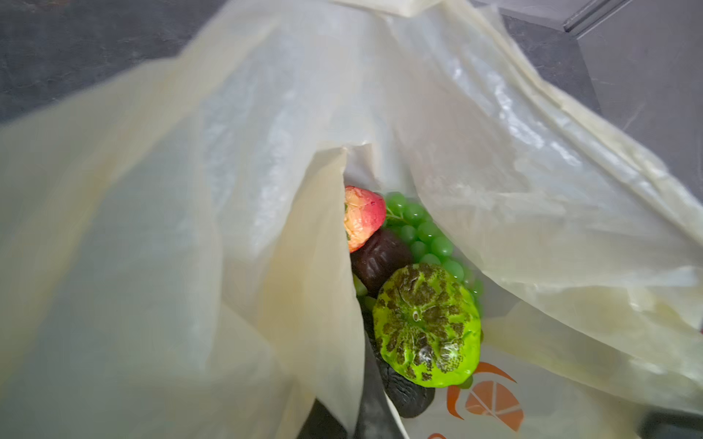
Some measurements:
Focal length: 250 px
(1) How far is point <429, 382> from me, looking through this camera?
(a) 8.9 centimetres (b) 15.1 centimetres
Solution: b
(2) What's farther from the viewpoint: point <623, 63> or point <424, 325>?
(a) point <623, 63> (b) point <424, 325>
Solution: a
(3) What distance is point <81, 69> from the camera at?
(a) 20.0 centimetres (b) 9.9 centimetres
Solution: a
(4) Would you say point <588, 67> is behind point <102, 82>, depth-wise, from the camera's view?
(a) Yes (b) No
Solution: a
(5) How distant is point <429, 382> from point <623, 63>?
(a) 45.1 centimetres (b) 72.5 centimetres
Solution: b
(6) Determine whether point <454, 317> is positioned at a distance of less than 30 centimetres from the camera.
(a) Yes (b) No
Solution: a
